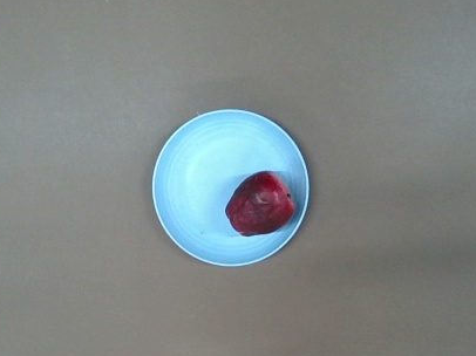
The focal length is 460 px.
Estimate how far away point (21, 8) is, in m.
0.56
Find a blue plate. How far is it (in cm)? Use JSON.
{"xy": [222, 145], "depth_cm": 58.0}
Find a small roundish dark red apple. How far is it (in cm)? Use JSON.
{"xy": [262, 206], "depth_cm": 53.6}
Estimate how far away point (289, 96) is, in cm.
57.0
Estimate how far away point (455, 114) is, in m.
0.56
